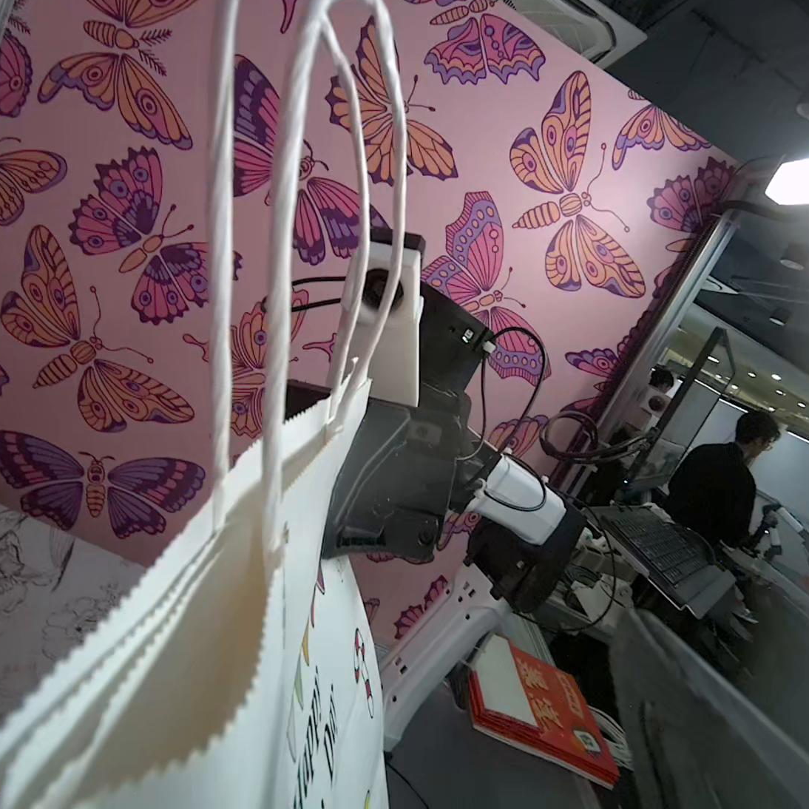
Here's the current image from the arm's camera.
left or right for the bag at <188, 699>
Answer: Left.
what is distance of the bag at <188, 699> to the camera
Round it.
Answer: 6 cm.
